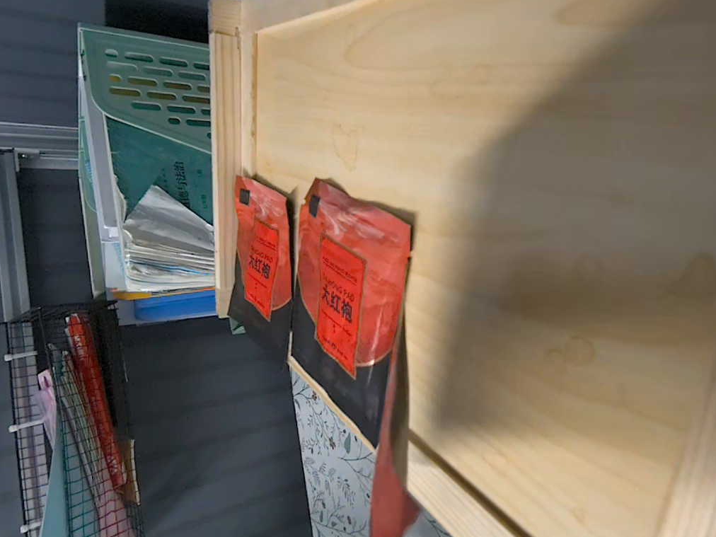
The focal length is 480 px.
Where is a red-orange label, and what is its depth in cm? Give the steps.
Position in the image: (344, 266)
Edge pixels: (338, 362), (343, 246)
Span in the image = √((343 − 338)² + (362 − 246)²) = 116 px
Real span ≈ 4.8 cm
Distance from the camera = focal length × real span / span in the image = 480 × 4.8 / 116 = 19.9 cm
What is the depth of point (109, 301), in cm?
59.1
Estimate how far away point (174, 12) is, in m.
0.506
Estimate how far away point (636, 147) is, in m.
0.099
